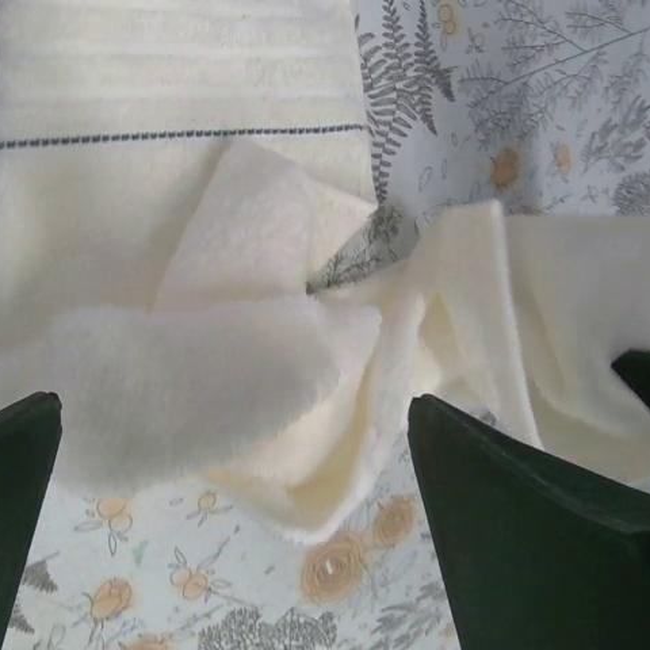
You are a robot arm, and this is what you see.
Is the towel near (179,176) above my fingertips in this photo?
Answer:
Yes
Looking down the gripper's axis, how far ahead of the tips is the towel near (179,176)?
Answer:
About 11.4 centimeters
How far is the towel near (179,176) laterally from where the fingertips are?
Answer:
Left by 2.3 centimeters
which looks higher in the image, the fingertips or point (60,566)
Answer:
The fingertips
